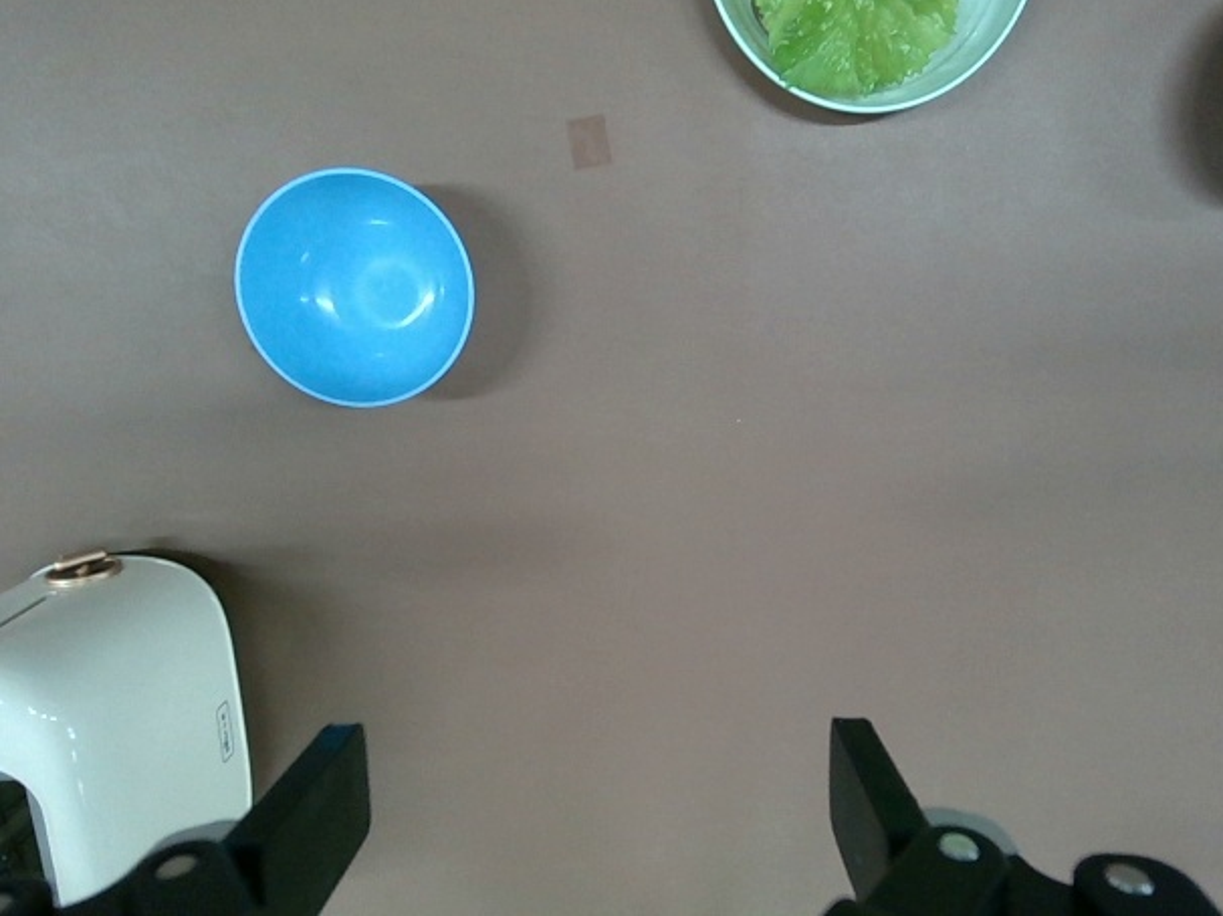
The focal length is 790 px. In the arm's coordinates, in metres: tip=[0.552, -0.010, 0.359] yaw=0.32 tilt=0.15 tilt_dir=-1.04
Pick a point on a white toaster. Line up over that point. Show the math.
White toaster: pixel (114, 707)
Going straight down, the gripper lands at: (618, 405)
Gap right in the picture ≈ -0.271 m
Gap up in the picture ≈ -0.131 m
Picture right, in the arm's axes = (cos(yaw), sin(yaw)) = (cos(0.32), sin(0.32)) = (0.949, 0.315)
Picture up, in the arm's axes = (-sin(yaw), cos(yaw)) = (-0.315, 0.949)
Move = gap right × picture right + gap up × picture up = -0.271 × (0.949, 0.315) + (-0.131) × (-0.315, 0.949) = (-0.216, -0.210) m
Goal = tip + move = (0.552, -0.010) + (-0.216, -0.210) = (0.336, -0.220) m
Distance to move = √((-0.216)² + (-0.210)²) = 0.301 m
Lined up before the move (within 0.02 m)? 0.301 ≥ 0.02, so no
